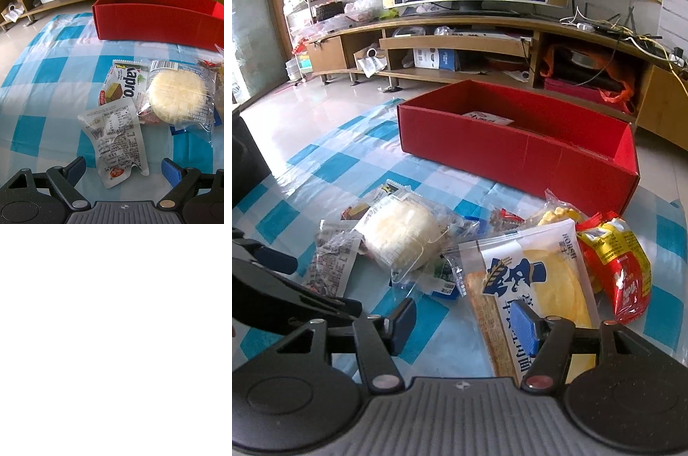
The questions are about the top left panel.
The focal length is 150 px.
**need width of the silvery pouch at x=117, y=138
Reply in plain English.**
The estimated width of the silvery pouch at x=117, y=138 is 2.2 inches.

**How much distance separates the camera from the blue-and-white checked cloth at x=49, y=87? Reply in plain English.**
The scene depth at the blue-and-white checked cloth at x=49, y=87 is 8.0 inches.

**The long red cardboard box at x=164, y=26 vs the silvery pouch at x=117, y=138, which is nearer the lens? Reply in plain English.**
Looking at the long red cardboard box at x=164, y=26 and the silvery pouch at x=117, y=138, the camera sits closer to the silvery pouch.

